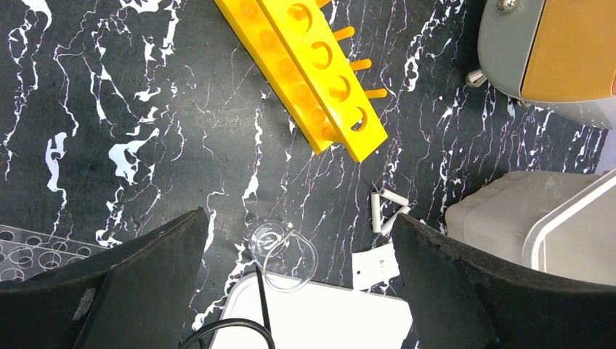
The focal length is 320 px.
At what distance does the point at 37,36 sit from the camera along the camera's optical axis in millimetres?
247

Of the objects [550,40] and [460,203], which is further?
[460,203]

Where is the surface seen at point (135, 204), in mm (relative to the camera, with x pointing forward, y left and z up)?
(300, 160, -26)

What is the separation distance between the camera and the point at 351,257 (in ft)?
1.383

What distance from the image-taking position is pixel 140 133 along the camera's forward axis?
0.290 metres

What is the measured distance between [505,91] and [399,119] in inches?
4.98

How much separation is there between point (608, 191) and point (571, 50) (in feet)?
0.770

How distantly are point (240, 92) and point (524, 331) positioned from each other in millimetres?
305

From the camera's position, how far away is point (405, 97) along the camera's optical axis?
0.409 m

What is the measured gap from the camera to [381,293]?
458mm

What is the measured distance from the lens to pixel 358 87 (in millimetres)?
272

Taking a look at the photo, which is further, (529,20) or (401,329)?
(401,329)

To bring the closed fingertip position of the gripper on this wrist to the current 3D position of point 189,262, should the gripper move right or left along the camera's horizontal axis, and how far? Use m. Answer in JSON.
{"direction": "left", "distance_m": 0.043}

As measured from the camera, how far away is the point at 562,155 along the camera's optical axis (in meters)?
0.585

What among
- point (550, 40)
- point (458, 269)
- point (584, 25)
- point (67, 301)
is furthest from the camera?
point (550, 40)

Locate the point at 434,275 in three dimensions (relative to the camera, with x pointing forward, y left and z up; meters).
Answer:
(0.101, -0.043, -0.032)

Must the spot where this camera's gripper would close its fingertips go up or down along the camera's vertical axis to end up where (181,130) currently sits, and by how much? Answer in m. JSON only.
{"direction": "up", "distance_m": 0.064}

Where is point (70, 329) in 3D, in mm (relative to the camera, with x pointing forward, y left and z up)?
(63, 47, -31)

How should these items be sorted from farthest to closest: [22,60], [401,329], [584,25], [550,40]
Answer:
[401,329]
[550,40]
[584,25]
[22,60]

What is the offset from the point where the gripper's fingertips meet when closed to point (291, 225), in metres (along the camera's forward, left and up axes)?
(0.225, 0.010, -0.039)

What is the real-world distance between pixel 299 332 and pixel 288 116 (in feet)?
0.875

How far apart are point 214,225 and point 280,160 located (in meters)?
0.101

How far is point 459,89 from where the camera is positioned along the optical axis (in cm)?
44.5

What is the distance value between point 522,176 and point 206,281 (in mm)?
484

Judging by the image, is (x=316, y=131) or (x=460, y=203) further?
(x=460, y=203)

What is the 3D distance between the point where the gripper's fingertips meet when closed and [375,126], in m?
0.167

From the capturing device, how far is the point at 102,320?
0.072m
